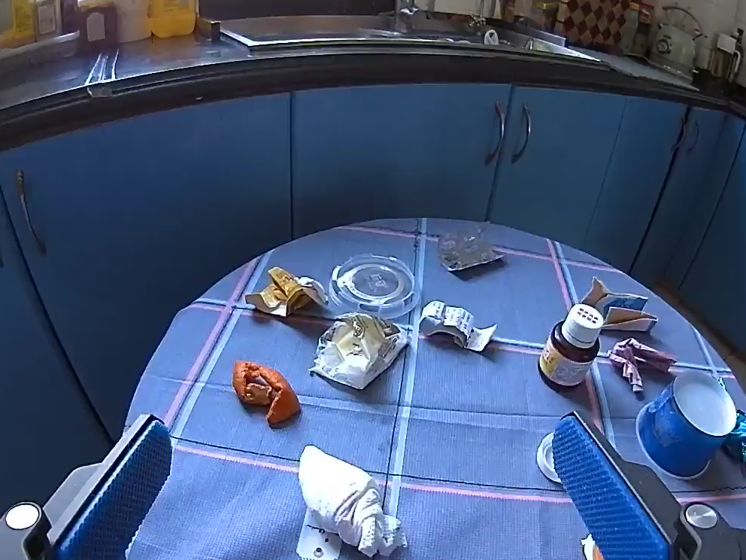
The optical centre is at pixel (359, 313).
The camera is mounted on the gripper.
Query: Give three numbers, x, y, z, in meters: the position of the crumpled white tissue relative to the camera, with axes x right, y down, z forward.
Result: (-0.005, 0.123, 0.254)
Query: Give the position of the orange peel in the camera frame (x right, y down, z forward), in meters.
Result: (-0.069, 0.072, 0.332)
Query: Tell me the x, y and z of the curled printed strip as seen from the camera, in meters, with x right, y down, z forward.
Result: (0.084, 0.028, 0.395)
